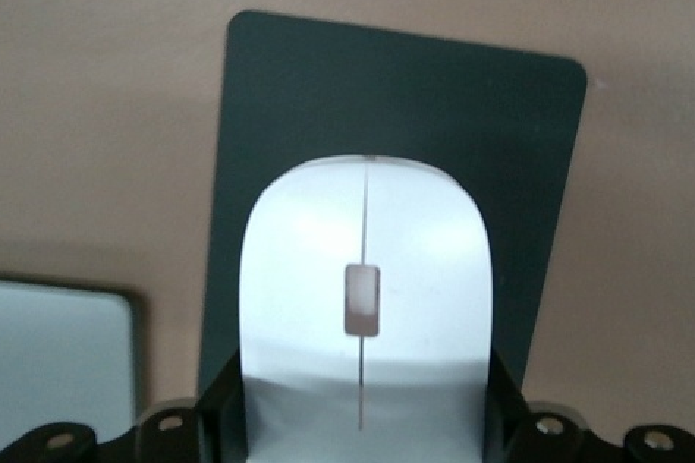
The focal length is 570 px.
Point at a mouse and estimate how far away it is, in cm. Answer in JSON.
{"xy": [367, 276], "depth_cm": 12.3}
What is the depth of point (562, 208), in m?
0.265
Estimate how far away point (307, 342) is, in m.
0.126
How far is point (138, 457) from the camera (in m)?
0.101
